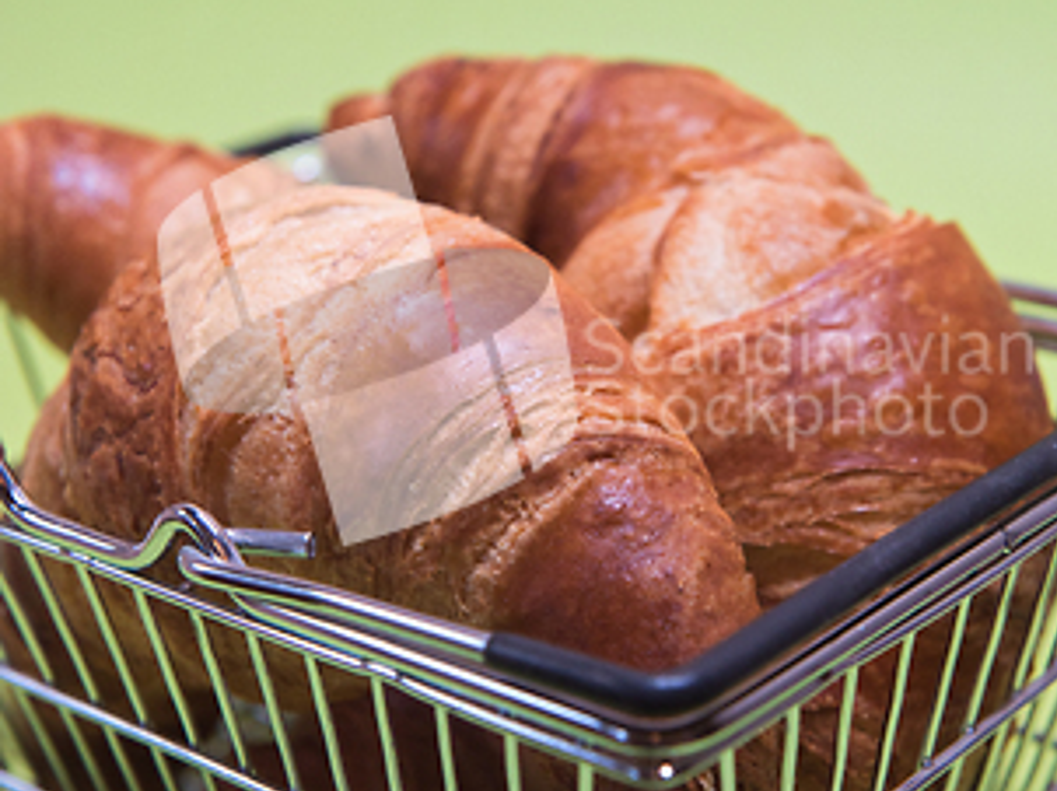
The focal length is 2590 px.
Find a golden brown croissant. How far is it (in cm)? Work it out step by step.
Position in the image: (757, 327)
Opposite edges: (540, 61), (1016, 656)
Size in pixels = √((1016 - 540)² + (656 - 61)²) = 762 px
Actual size ≈ 12.0 cm
Distance from the camera = focal length · actual size / size in pixels = 2590 · 12.0 / 762 = 40.8 cm
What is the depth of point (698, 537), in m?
0.357
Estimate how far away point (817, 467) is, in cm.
39.0
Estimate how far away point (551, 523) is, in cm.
35.3
